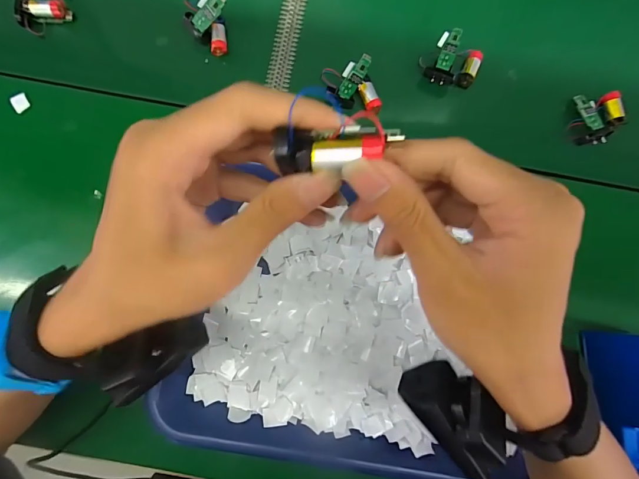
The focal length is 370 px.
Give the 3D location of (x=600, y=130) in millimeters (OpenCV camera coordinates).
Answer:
(292, -113, 383)

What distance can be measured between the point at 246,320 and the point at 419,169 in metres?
0.242

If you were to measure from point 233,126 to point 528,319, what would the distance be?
135 mm

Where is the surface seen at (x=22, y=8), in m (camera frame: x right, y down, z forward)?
(-0.311, -0.242, 0.385)

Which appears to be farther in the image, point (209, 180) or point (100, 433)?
point (100, 433)

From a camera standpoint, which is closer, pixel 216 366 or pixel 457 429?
pixel 457 429

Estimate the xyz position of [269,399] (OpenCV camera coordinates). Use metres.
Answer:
(-0.044, 0.139, 0.320)

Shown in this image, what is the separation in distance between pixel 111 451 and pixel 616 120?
574 mm

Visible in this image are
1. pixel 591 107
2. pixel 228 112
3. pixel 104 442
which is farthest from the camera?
pixel 591 107

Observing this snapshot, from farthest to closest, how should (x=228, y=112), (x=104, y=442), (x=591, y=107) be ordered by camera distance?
(x=591, y=107) → (x=104, y=442) → (x=228, y=112)

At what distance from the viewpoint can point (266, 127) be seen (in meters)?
0.143

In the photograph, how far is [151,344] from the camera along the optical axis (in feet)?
0.730

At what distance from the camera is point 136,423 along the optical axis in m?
0.317

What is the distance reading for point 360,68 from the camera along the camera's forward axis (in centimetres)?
35.5

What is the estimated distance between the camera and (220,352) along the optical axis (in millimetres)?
333

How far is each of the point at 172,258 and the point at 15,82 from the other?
0.400m

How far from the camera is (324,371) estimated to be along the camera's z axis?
0.330 meters

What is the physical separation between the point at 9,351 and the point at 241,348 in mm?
179

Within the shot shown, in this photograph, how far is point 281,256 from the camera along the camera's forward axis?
35.4 centimetres

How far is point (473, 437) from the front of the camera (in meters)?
0.186

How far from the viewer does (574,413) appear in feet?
0.552

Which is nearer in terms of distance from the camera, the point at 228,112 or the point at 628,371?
the point at 228,112

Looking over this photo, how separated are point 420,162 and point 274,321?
23.0 cm
